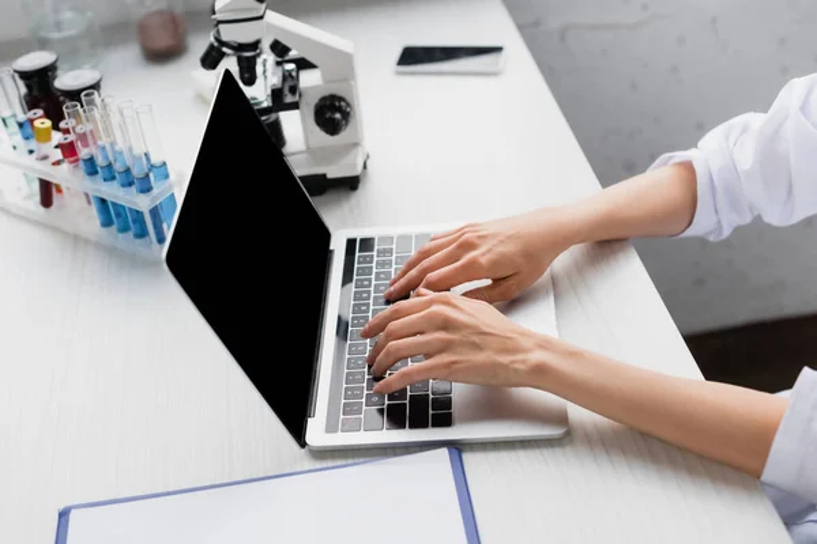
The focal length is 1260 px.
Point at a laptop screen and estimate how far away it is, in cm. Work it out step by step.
Location: (253, 255)
Endpoints: (221, 78), (302, 445)
Apparent size = sqrt((302 - 221)^2 + (445 - 78)^2) = 376 px
Actual size: about 33.8 cm
Distance from the camera = focal length * actual size / apparent size = 1260 * 33.8 / 376 = 113.3 cm
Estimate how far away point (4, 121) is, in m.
1.386
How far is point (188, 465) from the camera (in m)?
1.102
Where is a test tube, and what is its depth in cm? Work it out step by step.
Location: (140, 165)
Endpoints: (124, 101), (161, 244)
Apparent size = sqrt((161 - 124)^2 + (244 - 101)^2) = 148 px
Actual size: about 15.1 cm
Distance from the camera = focal length * actual size / apparent size = 1260 * 15.1 / 148 = 128.6 cm
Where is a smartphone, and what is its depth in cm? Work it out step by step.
Location: (451, 59)
Endpoints: (398, 60), (504, 59)
Apparent size = sqrt((504 - 398)^2 + (60 - 59)^2) = 106 px
Actual size: about 13.7 cm
Distance from the camera = focal length * actual size / apparent size = 1260 * 13.7 / 106 = 162.8 cm
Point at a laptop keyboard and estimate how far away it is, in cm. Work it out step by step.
Location: (357, 370)
Endpoints: (373, 238), (394, 429)
Apparent size = sqrt((394 - 373)^2 + (429 - 238)^2) = 192 px
Actual size: about 17.3 cm
Distance from the camera = focal length * actual size / apparent size = 1260 * 17.3 / 192 = 113.5 cm
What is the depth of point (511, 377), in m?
1.112
